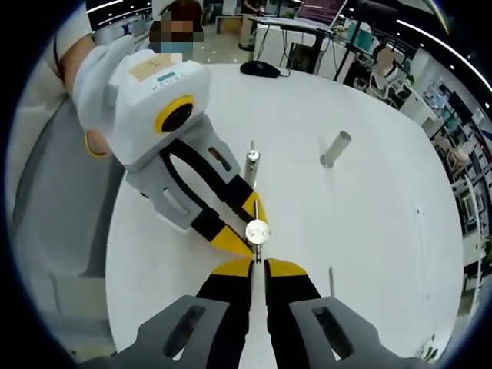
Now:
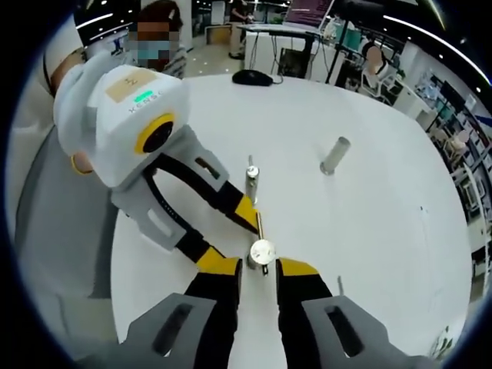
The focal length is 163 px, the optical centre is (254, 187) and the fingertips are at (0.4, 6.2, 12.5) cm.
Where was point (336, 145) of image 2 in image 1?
[337, 139]
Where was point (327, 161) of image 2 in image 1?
[327, 154]
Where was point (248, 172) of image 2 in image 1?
[249, 156]
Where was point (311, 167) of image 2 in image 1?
[312, 159]
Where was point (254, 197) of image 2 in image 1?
[254, 182]
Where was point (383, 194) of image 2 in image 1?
[380, 192]
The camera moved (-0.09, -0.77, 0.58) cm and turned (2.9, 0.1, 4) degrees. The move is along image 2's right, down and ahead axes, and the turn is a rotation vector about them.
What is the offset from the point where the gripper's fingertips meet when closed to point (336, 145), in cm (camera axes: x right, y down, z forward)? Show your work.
In image 1: (337, 139)
Lens distortion: too large to triangulate
Estimated depth ≈ 19.5 cm
Right of the camera ≈ 11.2 cm
Down from the camera ≈ -5.7 cm
From the fingertips = (right, down, depth) - fingertips = (11.2, -5.7, 19.5) - (0.4, 6.2, 12.5) = (10.8, -11.9, 7.0) cm
If I closed now, would that point be between the fingertips? no
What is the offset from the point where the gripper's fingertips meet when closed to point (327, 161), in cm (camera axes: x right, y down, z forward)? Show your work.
In image 1: (327, 154)
Lens distortion: small
Corrected for the turn = (327, 154) rotated by (-2.9, -0.1, -4) degrees = (324, 158)
Disparity in x = 324 - 327 = -3 px, too small to triangulate
Estimated depth ≈ 22.5 cm
Right of the camera ≈ 10.9 cm
Down from the camera ≈ -4.0 cm
From the fingertips = (right, down, depth) - fingertips = (10.9, -4.0, 22.5) - (0.4, 6.2, 12.5) = (10.5, -10.2, 10.0) cm
If I closed now, would that point be between the fingertips? no
